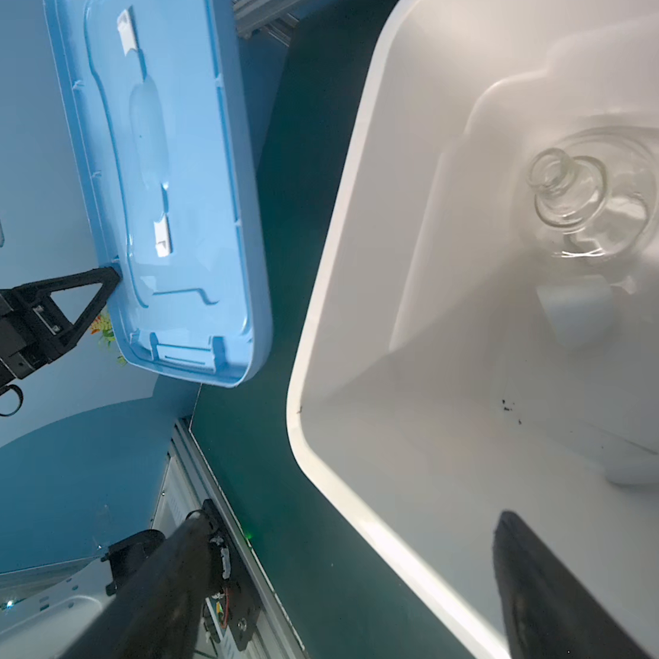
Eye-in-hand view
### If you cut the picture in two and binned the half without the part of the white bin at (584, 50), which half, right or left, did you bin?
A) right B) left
B

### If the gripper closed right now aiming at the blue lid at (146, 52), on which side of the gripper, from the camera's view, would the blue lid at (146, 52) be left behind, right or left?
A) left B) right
A

